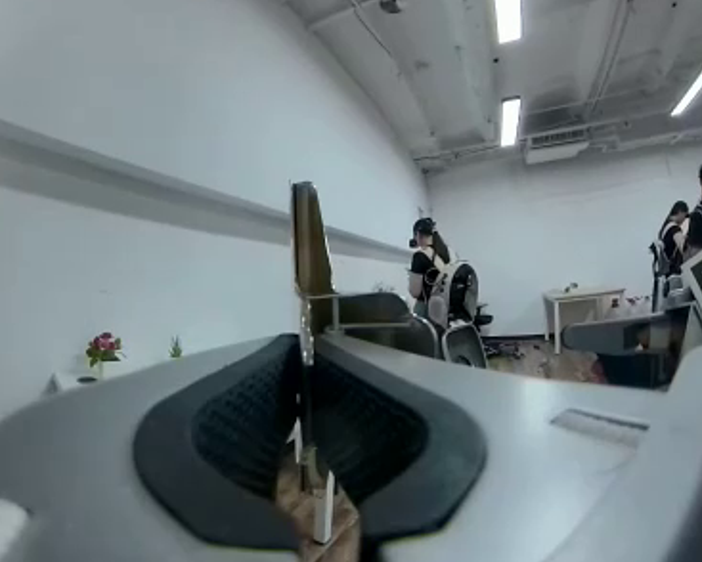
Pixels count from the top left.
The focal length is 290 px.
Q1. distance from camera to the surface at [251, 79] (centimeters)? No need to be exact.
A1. 118 centimeters

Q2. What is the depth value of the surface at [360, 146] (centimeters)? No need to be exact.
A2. 248 centimeters

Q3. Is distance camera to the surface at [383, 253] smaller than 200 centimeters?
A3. no

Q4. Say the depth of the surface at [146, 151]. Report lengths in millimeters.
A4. 752 millimeters

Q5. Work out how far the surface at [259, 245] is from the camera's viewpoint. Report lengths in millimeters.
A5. 1534 millimeters

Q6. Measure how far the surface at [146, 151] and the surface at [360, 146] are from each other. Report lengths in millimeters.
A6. 2078 millimeters

